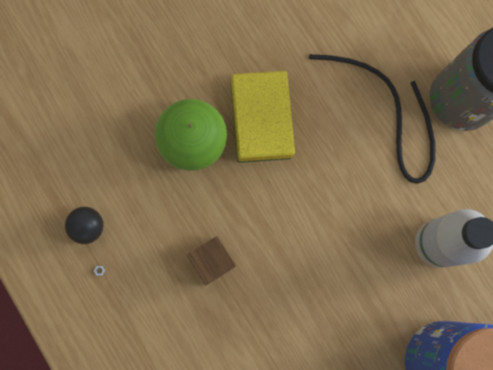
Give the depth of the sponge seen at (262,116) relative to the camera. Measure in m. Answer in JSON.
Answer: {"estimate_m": 0.749}
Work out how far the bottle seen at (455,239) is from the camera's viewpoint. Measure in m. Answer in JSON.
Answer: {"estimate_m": 0.667}
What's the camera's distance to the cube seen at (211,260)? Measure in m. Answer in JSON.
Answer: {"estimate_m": 0.710}
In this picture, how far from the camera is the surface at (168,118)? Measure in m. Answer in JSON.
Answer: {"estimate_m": 0.705}
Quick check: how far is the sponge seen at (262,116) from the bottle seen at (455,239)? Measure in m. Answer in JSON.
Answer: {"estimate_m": 0.239}
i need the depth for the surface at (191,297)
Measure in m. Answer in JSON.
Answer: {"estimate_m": 0.738}
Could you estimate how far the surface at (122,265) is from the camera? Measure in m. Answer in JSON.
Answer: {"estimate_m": 0.739}
